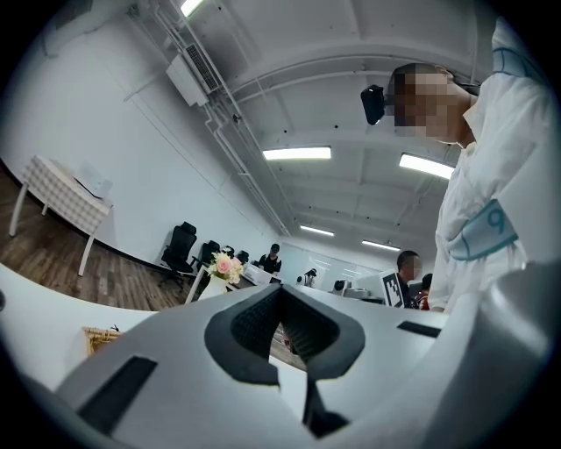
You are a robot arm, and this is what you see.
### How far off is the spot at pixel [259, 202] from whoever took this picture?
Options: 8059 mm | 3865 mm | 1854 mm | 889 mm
3865 mm

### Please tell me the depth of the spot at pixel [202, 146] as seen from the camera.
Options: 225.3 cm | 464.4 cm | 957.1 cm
225.3 cm

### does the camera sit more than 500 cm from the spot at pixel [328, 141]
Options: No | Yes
No

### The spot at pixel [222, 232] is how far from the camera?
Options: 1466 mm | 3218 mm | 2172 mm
3218 mm

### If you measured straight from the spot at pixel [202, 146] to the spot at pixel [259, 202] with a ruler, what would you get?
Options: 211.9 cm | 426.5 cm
211.9 cm

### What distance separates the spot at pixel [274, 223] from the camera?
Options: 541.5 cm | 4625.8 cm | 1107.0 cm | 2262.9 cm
541.5 cm

